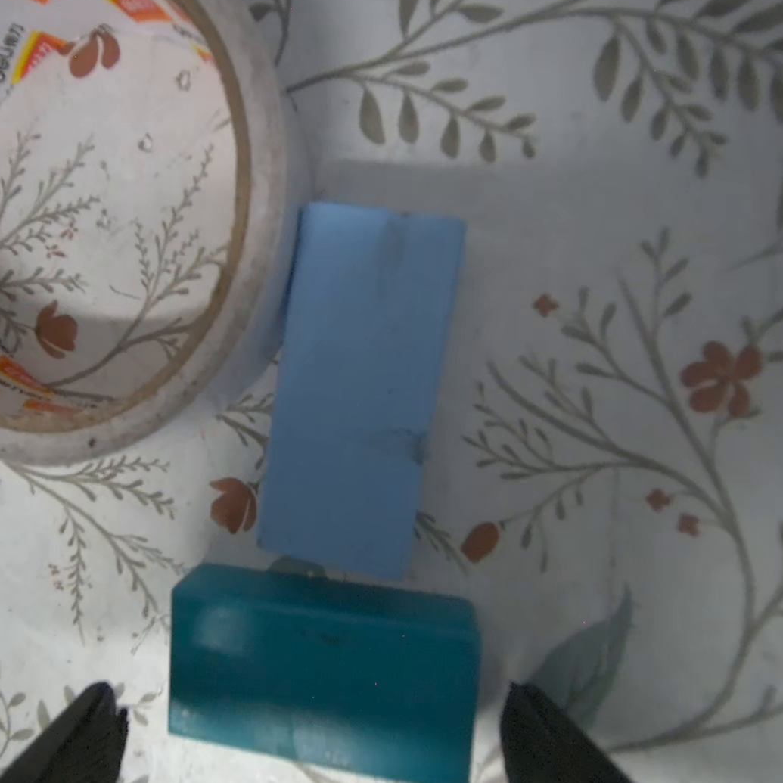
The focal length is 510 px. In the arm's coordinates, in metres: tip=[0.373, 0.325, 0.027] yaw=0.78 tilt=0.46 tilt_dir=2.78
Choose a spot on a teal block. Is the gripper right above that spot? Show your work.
Teal block: pixel (321, 676)
Going straight down, the gripper lands at: (321, 708)
Error right in the picture ≈ 0.000 m
Error up in the picture ≈ 0.006 m
Picture right, in the arm's axes = (cos(yaw), sin(yaw)) = (cos(0.78), sin(0.78)) = (0.711, 0.703)
Picture up, in the arm's axes = (-sin(yaw), cos(yaw)) = (-0.703, 0.711)
Move = error right × picture right + error up × picture up = 0.000 × (0.711, 0.703) + 0.006 × (-0.703, 0.711) = (-0.004, 0.004) m
Target = tip + move = (0.373, 0.325) + (-0.004, 0.004) = (0.369, 0.329) m
Length of the move = √((-0.004)² + 0.004²) = 0.006 m
Lined up (within 0.02 m)? 0.006 < 0.02, so yes
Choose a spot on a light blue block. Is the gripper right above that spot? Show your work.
Light blue block: pixel (363, 386)
Going straight down, the gripper lands at: (321, 708)
Error right in the picture ≈ 0.007 m
Error up in the picture ≈ 0.057 m
Picture right, in the arm's axes = (cos(yaw), sin(yaw)) = (cos(0.78), sin(0.78)) = (0.711, 0.703)
Picture up, in the arm's axes = (-sin(yaw), cos(yaw)) = (-0.703, 0.711)
Move = error right × picture right + error up × picture up = 0.007 × (0.711, 0.703) + 0.057 × (-0.703, 0.711) = (-0.035, 0.045) m
Target = tip + move = (0.373, 0.325) + (-0.035, 0.045) = (0.338, 0.370) m
Length of the move = √((-0.035)² + 0.045²) = 0.057 m
Lined up (within 0.02 m)? 0.057 ≥ 0.02, so no
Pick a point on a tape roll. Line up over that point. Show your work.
Tape roll: pixel (52, 235)
Going straight down, the gripper lands at: (321, 708)
Error right in the picture ≈ -0.066 m
Error up in the picture ≈ 0.089 m
Picture right, in the arm's axes = (cos(yaw), sin(yaw)) = (cos(0.78), sin(0.78)) = (0.711, 0.703)
Picture up, in the arm's axes = (-sin(yaw), cos(yaw)) = (-0.703, 0.711)
Move = error right × picture right + error up × picture up = -0.066 × (0.711, 0.703) + 0.089 × (-0.703, 0.711) = (-0.109, 0.017) m
Target = tip + move = (0.373, 0.325) + (-0.109, 0.017) = (0.264, 0.342) m
Length of the move = √((-0.109)² + 0.017²) = 0.110 m
Already lined up (within 0.02 m)? 0.110 ≥ 0.02, so no
